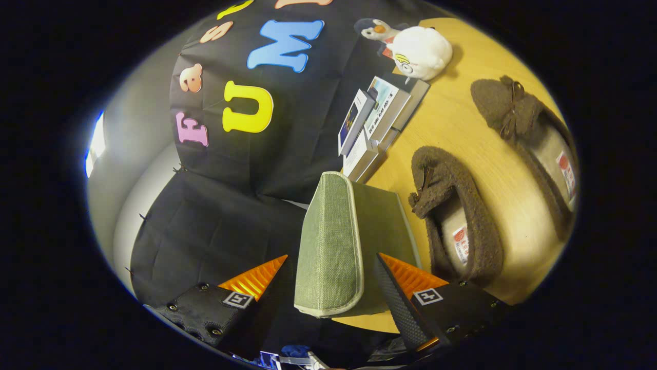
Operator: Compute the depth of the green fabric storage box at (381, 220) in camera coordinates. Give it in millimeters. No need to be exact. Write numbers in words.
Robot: Two hundred sixty-five millimetres
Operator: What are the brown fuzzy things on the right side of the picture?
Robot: A pair of slippers
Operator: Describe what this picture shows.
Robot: A fisheye view shows a gripper with orange tips around a green fabric box on a wooden surface, with brown shoes, small boxes, plush toys and colorful letters on black cloth nearby.
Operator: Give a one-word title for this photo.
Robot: Gripper
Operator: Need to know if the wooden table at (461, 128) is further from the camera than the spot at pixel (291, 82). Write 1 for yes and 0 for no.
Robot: 0
